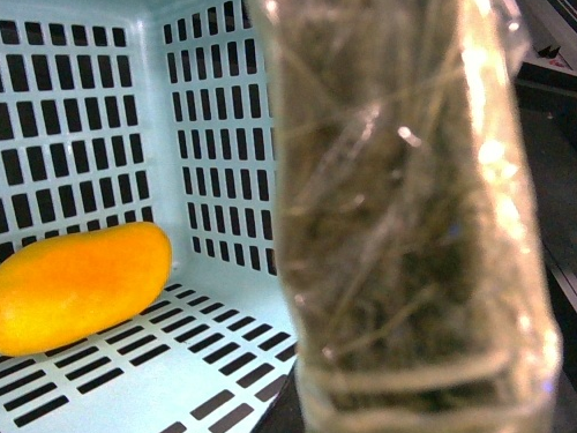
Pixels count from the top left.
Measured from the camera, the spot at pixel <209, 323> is 12.0 inches away.
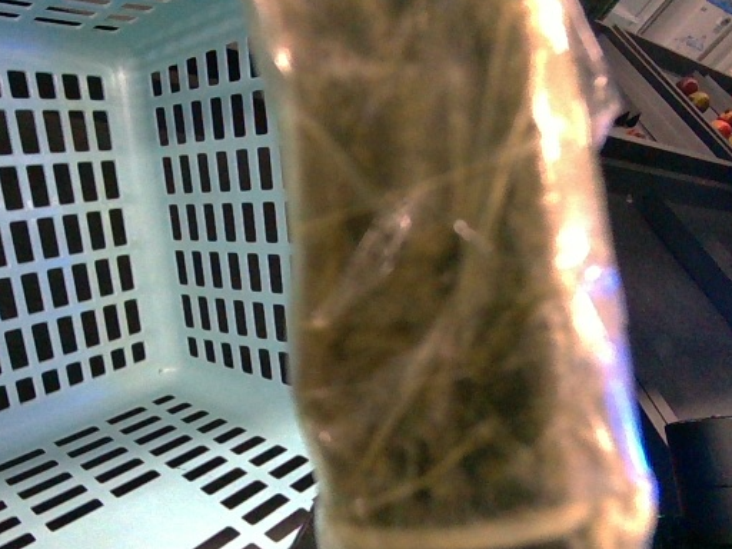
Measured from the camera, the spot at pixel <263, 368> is 13.5 inches away.
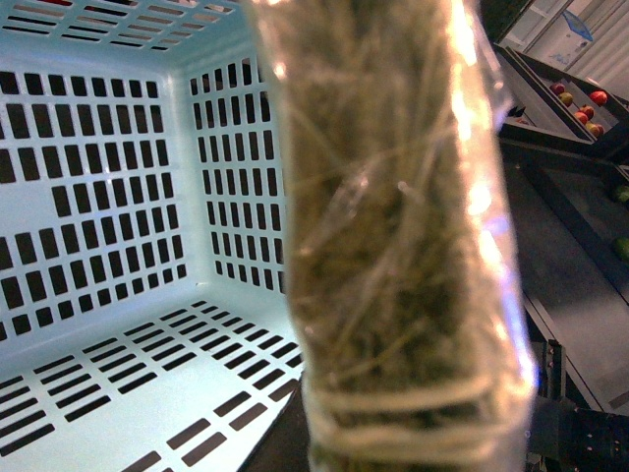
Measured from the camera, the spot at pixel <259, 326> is 12.4 inches away.
